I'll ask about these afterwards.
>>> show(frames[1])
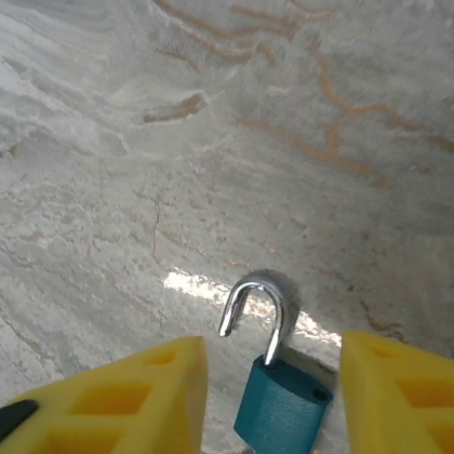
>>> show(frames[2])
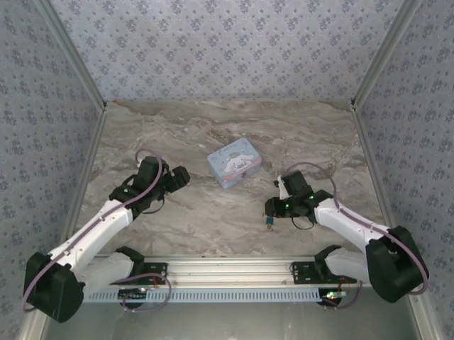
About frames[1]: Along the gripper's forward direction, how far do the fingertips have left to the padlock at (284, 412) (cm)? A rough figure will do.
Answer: Roughly 1 cm
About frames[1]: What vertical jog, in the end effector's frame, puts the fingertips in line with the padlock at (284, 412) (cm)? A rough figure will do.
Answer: 3 cm down
